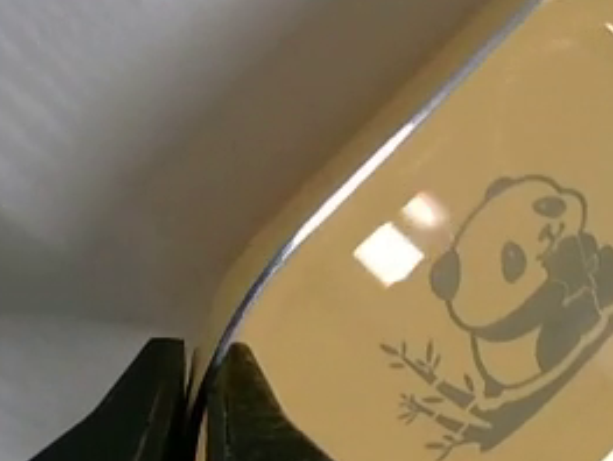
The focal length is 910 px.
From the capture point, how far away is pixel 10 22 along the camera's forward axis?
4.67 inches

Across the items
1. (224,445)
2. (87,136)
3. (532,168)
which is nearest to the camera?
(224,445)

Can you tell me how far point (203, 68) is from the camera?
13.5 cm

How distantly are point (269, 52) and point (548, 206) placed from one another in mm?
61

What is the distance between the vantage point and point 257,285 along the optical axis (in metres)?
0.145

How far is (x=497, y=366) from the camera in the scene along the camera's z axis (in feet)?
0.580

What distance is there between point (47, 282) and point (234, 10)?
5.0 centimetres

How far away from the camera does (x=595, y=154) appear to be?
16.7 centimetres

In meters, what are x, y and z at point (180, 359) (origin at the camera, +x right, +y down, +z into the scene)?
(-0.018, 0.019, 0.131)

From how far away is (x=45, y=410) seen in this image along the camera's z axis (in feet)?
0.487

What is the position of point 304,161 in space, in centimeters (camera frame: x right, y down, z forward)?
(-0.1, -1.1, 14.9)

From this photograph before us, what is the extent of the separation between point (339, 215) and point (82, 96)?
0.045 meters

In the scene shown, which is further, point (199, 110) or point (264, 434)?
point (199, 110)

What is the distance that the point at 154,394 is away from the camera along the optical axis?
0.113 metres

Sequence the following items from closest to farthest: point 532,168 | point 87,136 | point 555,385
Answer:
point 87,136 < point 532,168 < point 555,385

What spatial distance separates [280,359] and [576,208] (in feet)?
0.202

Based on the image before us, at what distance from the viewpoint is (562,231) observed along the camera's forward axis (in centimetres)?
17.0

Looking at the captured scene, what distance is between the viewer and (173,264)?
0.147 m

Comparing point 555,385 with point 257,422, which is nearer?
point 257,422

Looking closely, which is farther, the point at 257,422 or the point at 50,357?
the point at 50,357

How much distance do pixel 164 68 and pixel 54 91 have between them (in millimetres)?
16

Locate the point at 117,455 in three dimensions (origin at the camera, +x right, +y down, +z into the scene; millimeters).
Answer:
(-20, 23, 92)

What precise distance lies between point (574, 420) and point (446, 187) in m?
0.068
